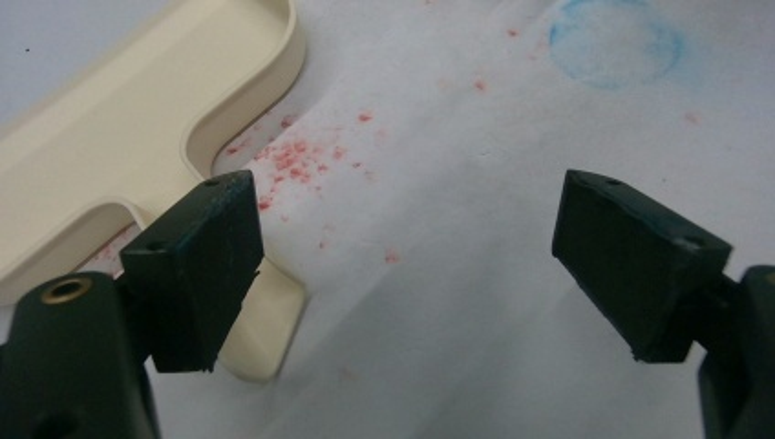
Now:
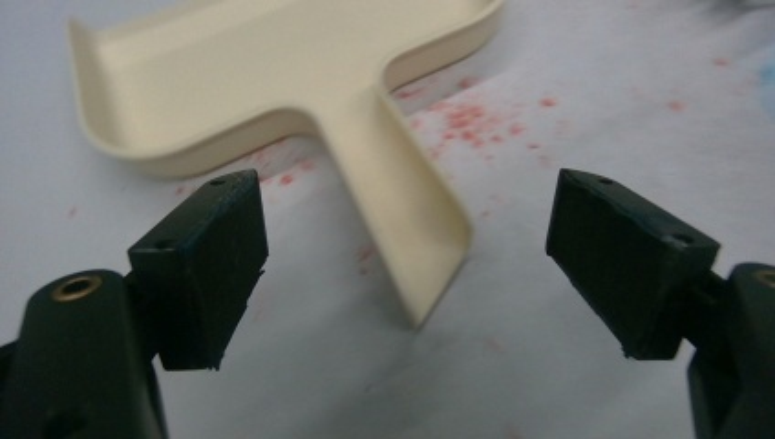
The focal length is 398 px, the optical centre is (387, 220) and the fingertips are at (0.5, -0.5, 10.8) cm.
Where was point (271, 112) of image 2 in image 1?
[90, 212]
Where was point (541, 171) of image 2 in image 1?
[367, 186]
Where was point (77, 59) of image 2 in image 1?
out of view
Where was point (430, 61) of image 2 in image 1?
[248, 110]
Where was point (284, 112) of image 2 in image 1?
[105, 207]
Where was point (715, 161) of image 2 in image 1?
[523, 129]
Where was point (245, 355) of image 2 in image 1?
out of view
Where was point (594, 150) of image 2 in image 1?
[414, 151]
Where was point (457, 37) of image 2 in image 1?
[264, 79]
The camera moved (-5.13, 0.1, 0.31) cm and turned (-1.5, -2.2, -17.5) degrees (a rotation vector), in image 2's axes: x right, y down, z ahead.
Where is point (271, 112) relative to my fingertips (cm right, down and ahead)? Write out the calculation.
In image 1: (90, 212)
Lens distortion: small
Without the rotation = (90, 212) rotated by (1.5, 2.2, 17.5) degrees = (129, 117)
Disparity in x = 129 − 271 = -142 px
Pixels from centre = 129 − 387 = -258 px
Depth = (focal length × move right − pixels from centre × move ahead) / disparity = (398 × (-5.13) − (-258) × 0.31) / (-142) = (-2041.74 − (-79.98)) / (-142) = -1961.76 / (-142) = 13.8 cm
Right of the camera = (x − centre x) × depth / focal length = (271 − 387) × 13.8 / 398 = -4.0 cm
Down from the camera = (y − centre y) × depth / focal length = (112 − 220) × 13.8 / 398 = -3.7 cm
Offset = (right, down, depth) − fingertips = (-4.0, -3.7, 13.8) − (0.5, -0.5, 10.8) = (-4.5, -3.2, 3.0) cm
Is that point where the fingertips would close? no
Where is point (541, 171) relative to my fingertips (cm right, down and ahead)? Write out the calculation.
In image 1: (367, 186)
Lens distortion: small
Without the rotation = (367, 186) rotated by (1.5, 2.2, 17.5) degrees = (395, 174)
Disparity in x = 395 − 541 = -146 px
Pixels from centre = 395 − 387 = 8 px
Depth = (focal length × move right − pixels from centre × move ahead) / disparity = (398 × (-5.13) − 8 × 0.31) / (-146) = (-2041.74 − 2.48) / (-146) = -2044.22 / (-146) = 14.0 cm
Right of the camera = (x − centre x) × depth / focal length = (541 − 387) × 14.0 / 398 = 5.4 cm
Down from the camera = (y − centre y) × depth / focal length = (171 − 220) × 14.0 / 398 = -1.7 cm
Offset = (right, down, depth) − fingertips = (5.4, -1.7, 14.0) − (0.5, -0.5, 10.8) = (4.9, -1.2, 3.2) cm
Is that point where the fingertips would close? no
